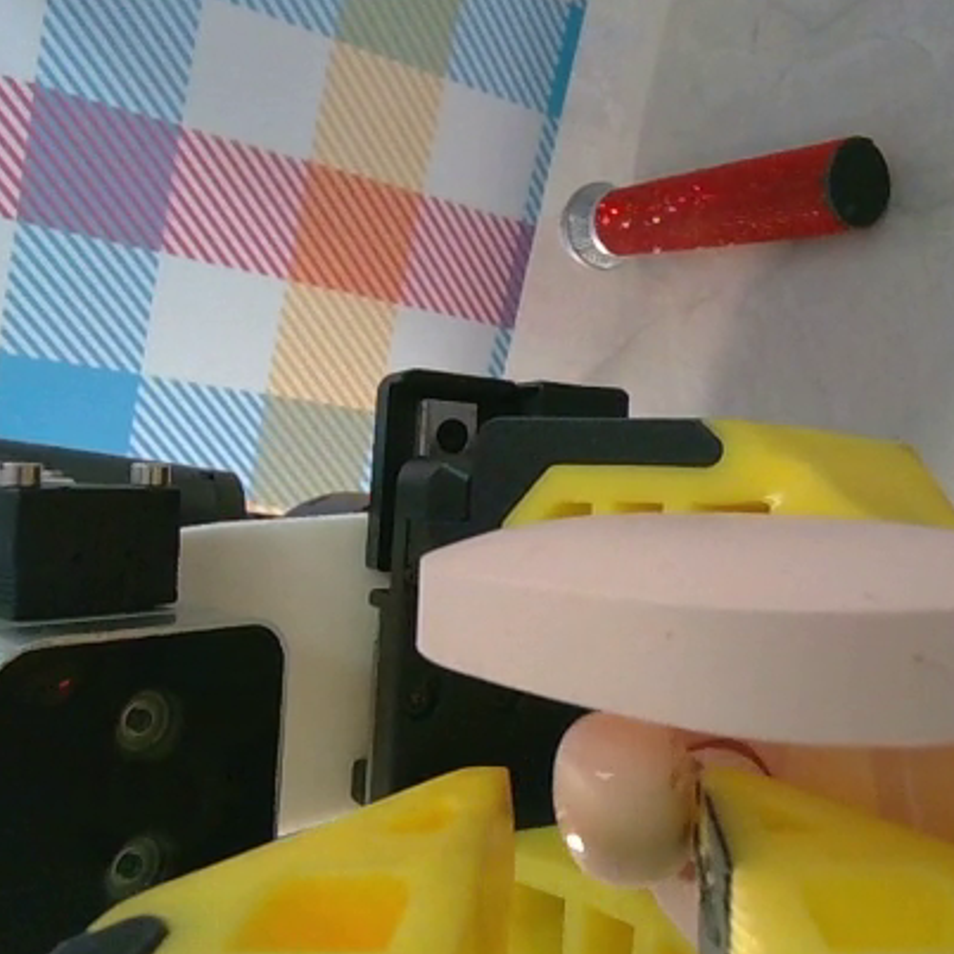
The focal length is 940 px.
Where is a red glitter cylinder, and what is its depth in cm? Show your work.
Location: (732, 205)
Edges: (719, 167), (733, 244)
Size in the image = √((733 − 719)² + (244 − 167)²) = 78 px
Real size ≈ 3.7 cm
Distance from the camera = focal length × real size / size in the image = 940 × 3.7 / 78 = 44.6 cm
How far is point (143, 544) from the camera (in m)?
0.12
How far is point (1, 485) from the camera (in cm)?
11.4
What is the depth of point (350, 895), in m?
0.07
